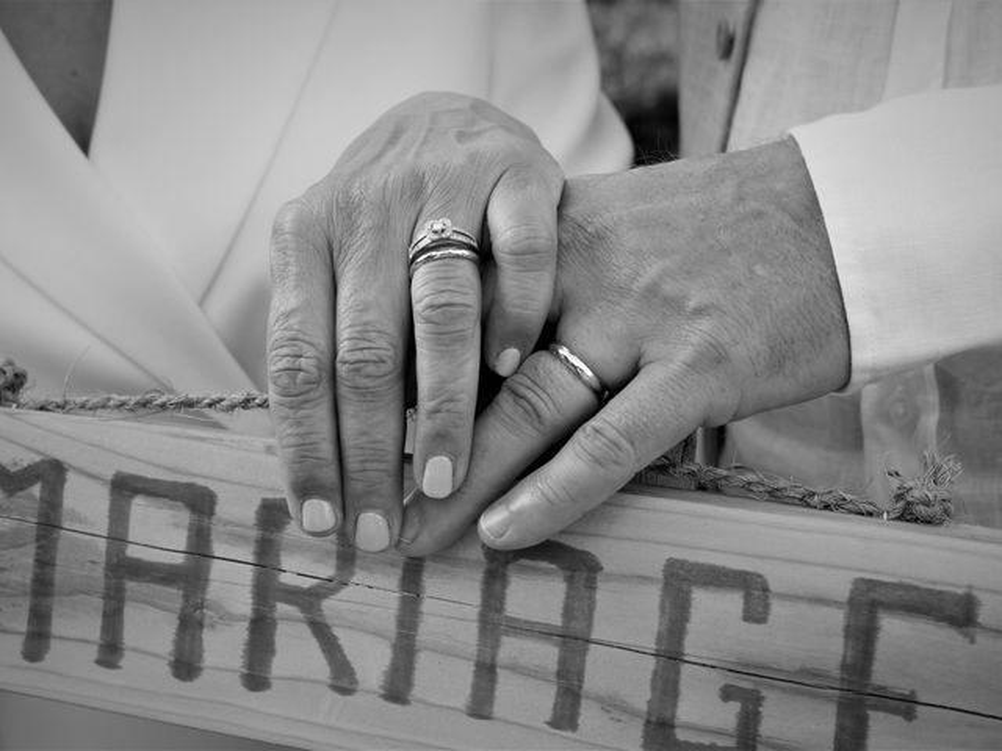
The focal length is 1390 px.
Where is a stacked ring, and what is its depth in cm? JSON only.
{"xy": [442, 244], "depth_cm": 38.6}
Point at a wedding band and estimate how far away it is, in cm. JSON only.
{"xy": [442, 255], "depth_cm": 38.4}
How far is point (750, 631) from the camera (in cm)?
39.0
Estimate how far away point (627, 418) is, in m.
0.378
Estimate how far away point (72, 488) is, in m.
0.434
